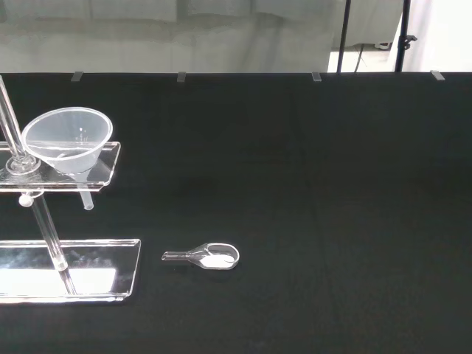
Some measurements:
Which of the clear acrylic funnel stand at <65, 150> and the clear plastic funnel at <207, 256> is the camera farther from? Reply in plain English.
Depth comparison of the clear acrylic funnel stand at <65, 150> and the clear plastic funnel at <207, 256>: the farther is the clear plastic funnel.
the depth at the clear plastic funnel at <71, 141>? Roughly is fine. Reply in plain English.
Relative to the camera, the clear plastic funnel at <71, 141> sits at a depth of 52cm.
